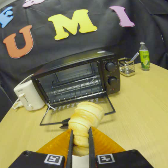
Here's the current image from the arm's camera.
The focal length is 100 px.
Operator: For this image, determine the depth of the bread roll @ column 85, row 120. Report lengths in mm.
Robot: 138
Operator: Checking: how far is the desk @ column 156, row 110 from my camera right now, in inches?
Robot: 9.4
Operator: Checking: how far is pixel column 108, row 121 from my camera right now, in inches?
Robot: 10.7
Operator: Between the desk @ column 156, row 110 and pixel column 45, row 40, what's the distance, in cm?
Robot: 83.6
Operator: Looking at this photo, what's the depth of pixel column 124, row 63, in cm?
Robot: 48.7
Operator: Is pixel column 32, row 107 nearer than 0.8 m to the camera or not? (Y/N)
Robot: Y.
